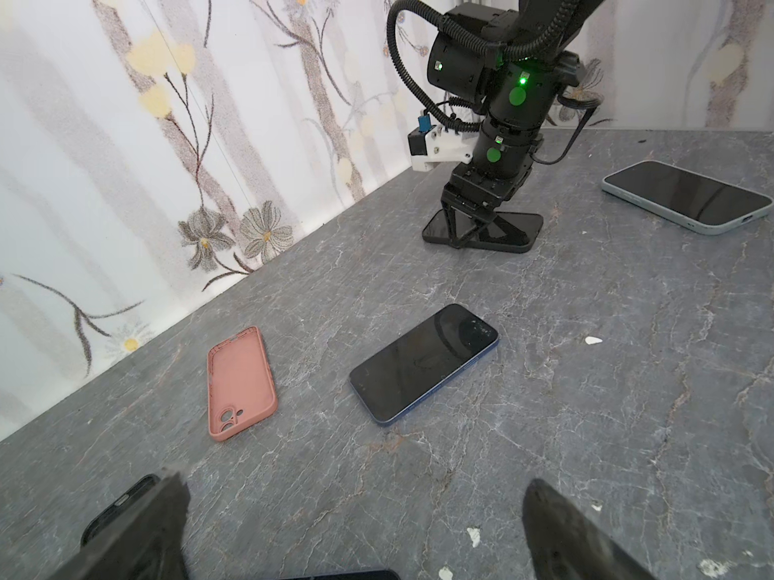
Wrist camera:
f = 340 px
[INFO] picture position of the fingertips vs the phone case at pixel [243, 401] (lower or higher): lower
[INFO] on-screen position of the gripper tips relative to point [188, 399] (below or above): below
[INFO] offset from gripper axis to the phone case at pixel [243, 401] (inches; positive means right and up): -4.8, -7.1
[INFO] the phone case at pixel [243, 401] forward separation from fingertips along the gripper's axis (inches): 9.1
